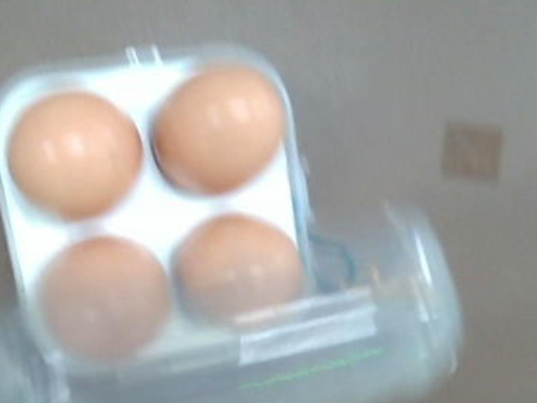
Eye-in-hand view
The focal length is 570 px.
Depth estimate for the orange-brown egg located at (104,290), please.
18.1 centimeters.

gripper aperture needed for the orange-brown egg located at (104,290)?
4.1 centimeters.

